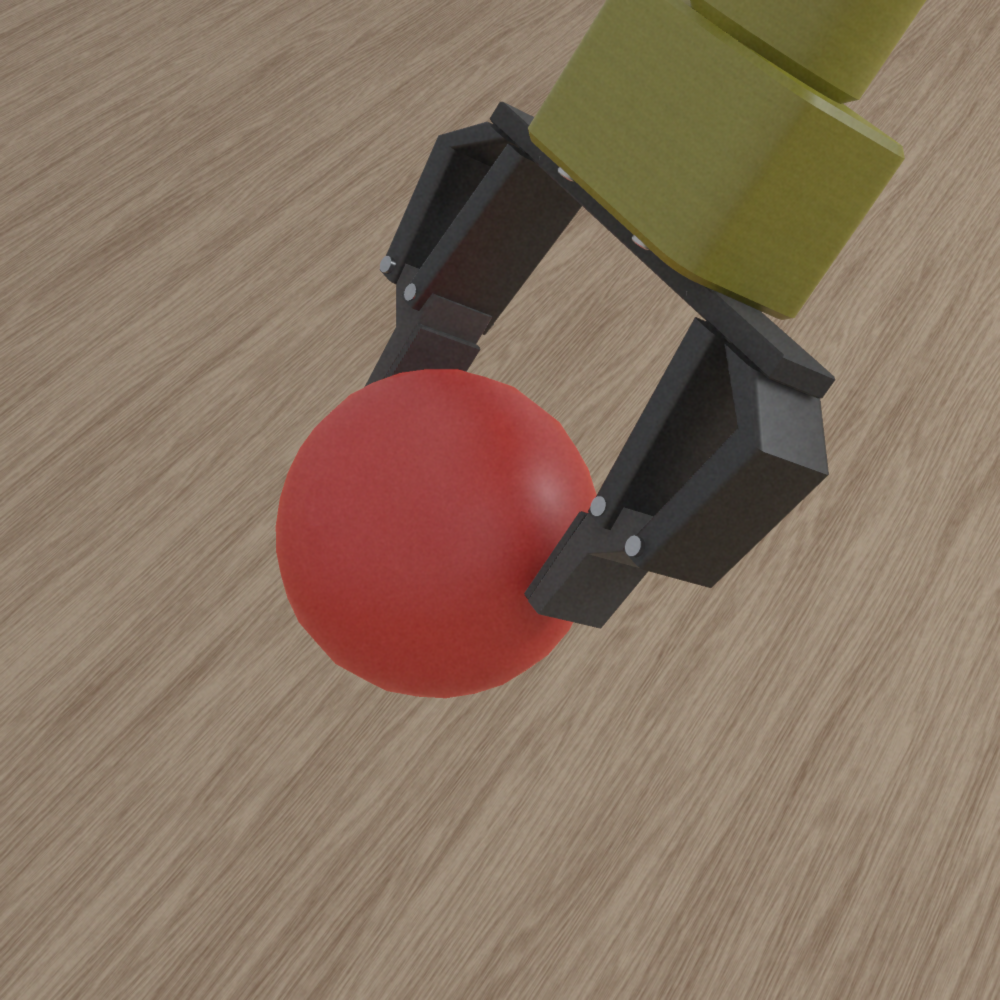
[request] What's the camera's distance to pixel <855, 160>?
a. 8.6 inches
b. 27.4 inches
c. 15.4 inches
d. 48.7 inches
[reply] c
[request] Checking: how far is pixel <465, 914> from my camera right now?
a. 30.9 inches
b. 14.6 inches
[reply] a
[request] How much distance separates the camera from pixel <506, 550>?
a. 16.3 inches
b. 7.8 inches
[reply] a
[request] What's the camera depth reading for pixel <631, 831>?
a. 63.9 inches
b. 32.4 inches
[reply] b
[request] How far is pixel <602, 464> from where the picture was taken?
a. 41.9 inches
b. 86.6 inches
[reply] a
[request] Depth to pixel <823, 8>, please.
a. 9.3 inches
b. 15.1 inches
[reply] b
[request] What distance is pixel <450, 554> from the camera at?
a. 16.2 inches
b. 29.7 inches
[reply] a
